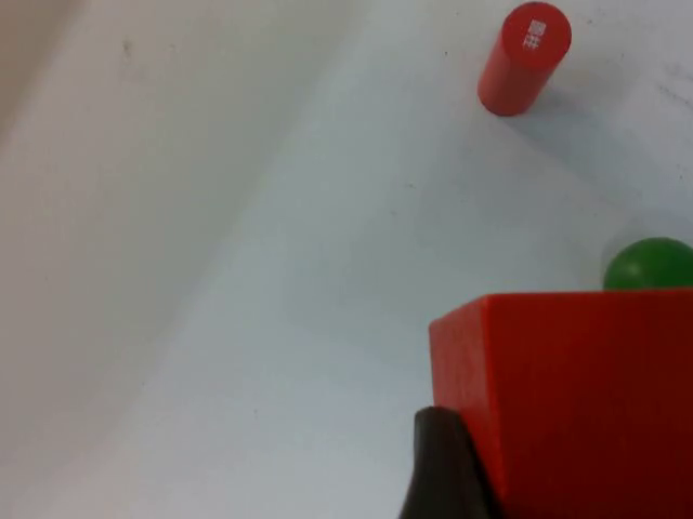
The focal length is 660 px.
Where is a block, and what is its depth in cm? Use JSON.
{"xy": [584, 401], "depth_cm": 9.5}
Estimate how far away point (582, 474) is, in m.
0.092
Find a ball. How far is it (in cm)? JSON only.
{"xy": [651, 266], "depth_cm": 27.9}
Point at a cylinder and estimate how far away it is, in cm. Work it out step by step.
Position in the image: (524, 61)
Endpoints: (495, 45), (552, 74)
Size in the image = sqrt((552 - 495)**2 + (74 - 45)**2) = 64 px
True size ~ 2.6 cm
Distance = focal length * true size / size in the image = 660 * 2.6 / 64 = 26.8 cm
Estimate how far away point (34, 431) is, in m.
0.326
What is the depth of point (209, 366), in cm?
32.4
